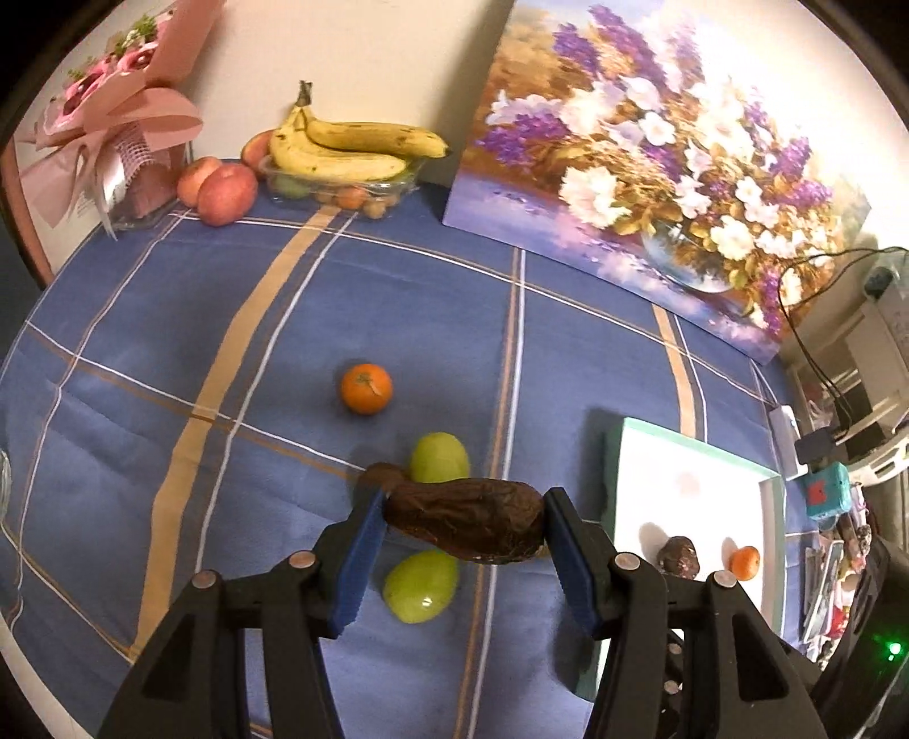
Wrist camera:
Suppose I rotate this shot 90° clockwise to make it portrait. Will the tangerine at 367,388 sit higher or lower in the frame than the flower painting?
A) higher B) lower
A

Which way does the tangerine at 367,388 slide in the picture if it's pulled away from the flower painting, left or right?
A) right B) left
B

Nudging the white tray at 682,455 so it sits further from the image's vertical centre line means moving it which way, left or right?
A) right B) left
A

